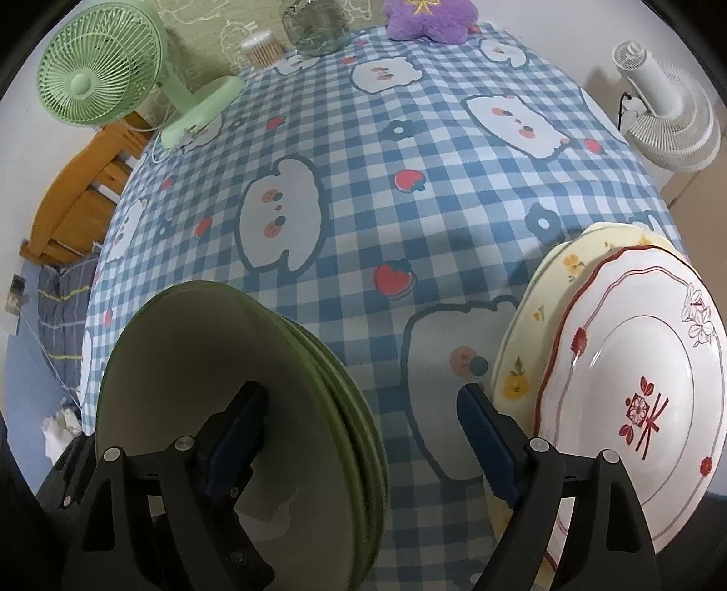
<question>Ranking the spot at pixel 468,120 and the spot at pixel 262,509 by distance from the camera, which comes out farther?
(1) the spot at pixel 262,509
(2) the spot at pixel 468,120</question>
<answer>2</answer>
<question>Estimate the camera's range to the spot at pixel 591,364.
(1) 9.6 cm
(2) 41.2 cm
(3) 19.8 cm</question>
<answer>1</answer>
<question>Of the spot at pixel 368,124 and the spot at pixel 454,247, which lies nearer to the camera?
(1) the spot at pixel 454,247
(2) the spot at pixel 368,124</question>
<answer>1</answer>
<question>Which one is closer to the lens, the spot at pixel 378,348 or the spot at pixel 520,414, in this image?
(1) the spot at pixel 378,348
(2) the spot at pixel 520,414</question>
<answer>2</answer>
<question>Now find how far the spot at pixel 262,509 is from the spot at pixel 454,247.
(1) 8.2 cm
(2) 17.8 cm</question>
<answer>2</answer>
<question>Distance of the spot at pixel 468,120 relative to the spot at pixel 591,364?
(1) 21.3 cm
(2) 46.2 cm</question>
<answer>1</answer>
